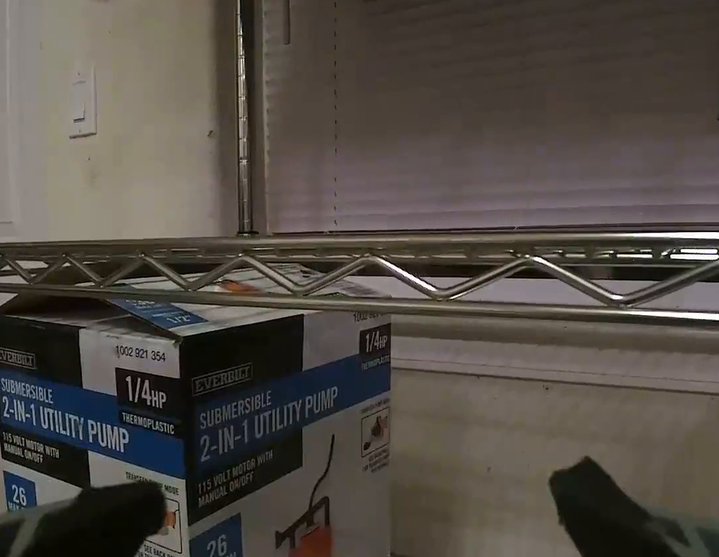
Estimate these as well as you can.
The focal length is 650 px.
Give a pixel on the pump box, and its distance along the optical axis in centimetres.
column 196, row 504, 36 cm
